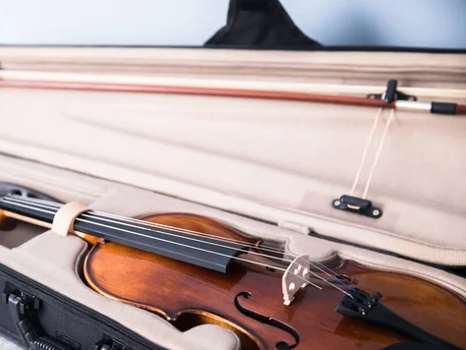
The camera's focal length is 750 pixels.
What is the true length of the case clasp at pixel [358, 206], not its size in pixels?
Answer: approximately 4.5 centimetres
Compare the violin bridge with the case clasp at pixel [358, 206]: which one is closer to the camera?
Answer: the violin bridge
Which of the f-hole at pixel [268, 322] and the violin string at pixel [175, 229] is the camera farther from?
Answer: the violin string
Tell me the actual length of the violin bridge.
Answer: approximately 4.0 centimetres
